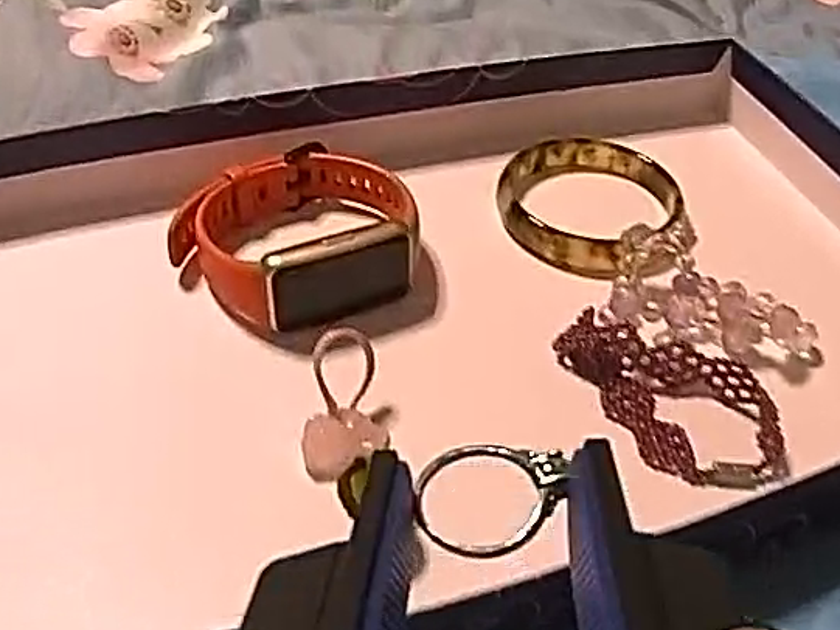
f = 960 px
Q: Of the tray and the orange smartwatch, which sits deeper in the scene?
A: The orange smartwatch
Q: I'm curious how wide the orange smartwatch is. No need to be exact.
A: 0.07 meters
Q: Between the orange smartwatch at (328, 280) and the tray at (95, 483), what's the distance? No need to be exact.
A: 0.08 meters
